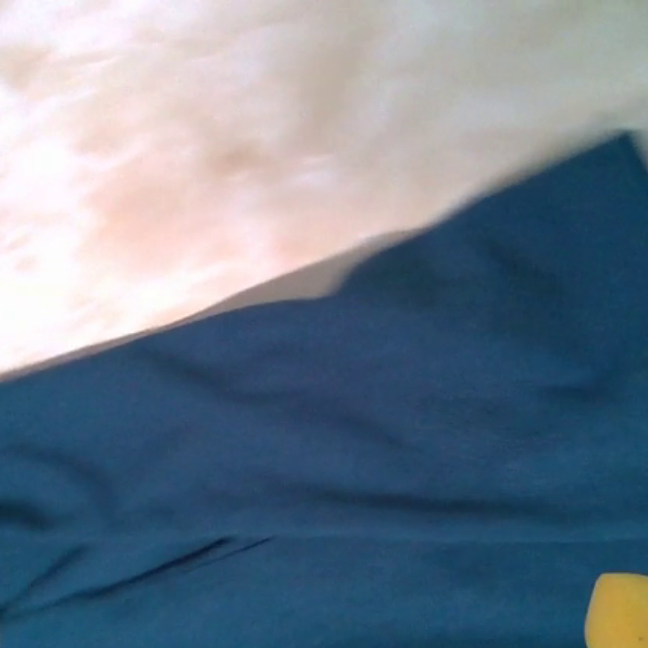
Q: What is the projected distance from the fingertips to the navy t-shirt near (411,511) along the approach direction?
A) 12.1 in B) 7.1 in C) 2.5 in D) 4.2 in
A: D) 4.2 in
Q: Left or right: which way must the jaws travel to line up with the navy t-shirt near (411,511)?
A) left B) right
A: B) right
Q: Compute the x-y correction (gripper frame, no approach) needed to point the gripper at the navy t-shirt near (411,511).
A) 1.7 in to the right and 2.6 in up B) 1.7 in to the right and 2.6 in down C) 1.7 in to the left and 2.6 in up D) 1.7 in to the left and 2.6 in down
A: B) 1.7 in to the right and 2.6 in down
